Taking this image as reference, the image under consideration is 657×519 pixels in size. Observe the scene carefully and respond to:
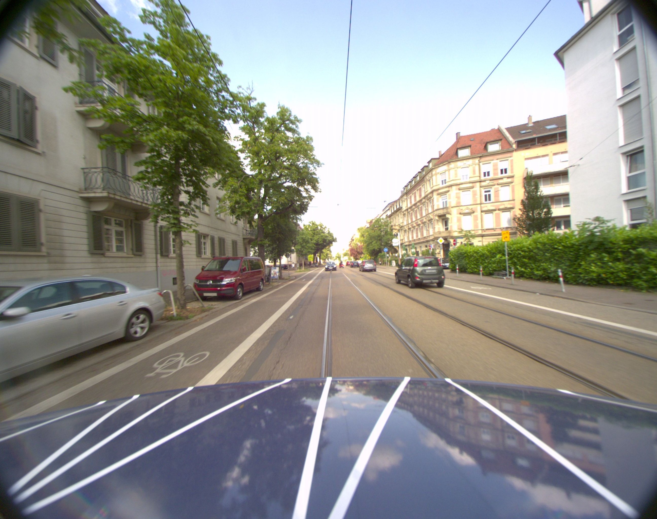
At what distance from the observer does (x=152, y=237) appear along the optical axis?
39.8 ft

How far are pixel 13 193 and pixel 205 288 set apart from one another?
597cm

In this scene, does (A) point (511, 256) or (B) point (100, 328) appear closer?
(B) point (100, 328)

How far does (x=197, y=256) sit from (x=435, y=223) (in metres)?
33.8

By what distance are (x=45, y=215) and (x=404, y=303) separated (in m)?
12.5

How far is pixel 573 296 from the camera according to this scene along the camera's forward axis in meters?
8.87

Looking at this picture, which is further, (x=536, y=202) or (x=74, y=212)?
(x=536, y=202)

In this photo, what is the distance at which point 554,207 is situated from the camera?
29745mm

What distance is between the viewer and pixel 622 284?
856 cm

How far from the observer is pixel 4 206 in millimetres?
6688

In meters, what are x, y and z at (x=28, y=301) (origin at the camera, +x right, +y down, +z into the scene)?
(-4.47, 0.58, 3.42)

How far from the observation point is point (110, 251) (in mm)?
10151

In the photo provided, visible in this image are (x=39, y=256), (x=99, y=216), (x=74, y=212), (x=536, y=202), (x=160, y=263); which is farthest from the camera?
(x=536, y=202)

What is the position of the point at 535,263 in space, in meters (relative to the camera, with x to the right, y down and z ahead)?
(10.90, 0.09, 12.22)

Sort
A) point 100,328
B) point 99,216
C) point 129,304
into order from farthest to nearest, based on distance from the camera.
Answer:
point 99,216
point 129,304
point 100,328

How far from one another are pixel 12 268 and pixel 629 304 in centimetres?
1882

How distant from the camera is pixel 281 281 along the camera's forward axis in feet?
68.0

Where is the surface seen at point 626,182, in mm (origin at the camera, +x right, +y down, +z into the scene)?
(16746, -4478, 13036)

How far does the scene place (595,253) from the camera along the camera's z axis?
9.46 metres

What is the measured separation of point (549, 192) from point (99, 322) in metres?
41.6

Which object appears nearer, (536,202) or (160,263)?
(160,263)

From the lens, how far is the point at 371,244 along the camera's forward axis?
54863 mm

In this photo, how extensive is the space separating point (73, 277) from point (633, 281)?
66.4 ft
